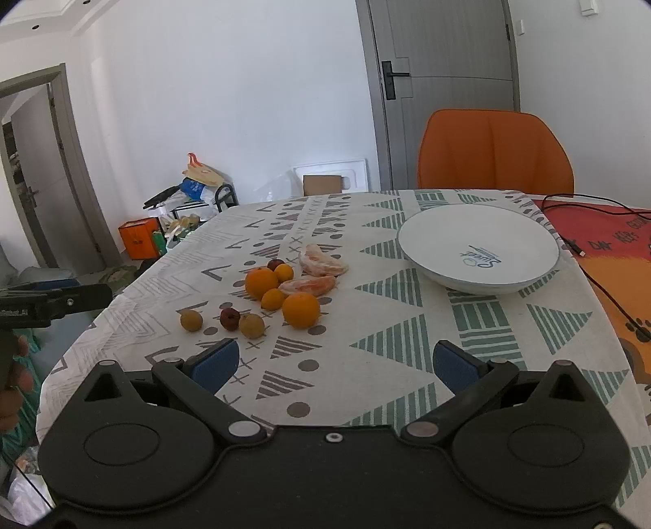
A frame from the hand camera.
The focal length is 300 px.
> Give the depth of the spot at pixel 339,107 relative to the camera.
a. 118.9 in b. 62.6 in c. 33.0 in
b
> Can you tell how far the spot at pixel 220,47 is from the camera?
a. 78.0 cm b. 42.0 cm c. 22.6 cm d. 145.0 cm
d
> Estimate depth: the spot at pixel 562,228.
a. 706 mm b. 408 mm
b
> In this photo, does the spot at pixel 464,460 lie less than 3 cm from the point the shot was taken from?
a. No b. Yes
a
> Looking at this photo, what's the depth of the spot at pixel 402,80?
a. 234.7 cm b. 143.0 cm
b
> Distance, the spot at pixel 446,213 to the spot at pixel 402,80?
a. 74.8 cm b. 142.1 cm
b
